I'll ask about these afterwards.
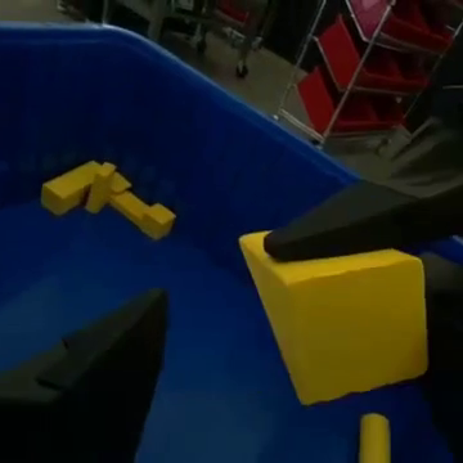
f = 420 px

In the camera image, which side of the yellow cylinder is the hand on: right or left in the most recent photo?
Left.
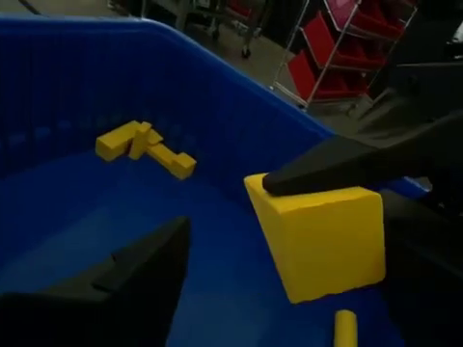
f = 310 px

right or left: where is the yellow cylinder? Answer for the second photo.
Right.
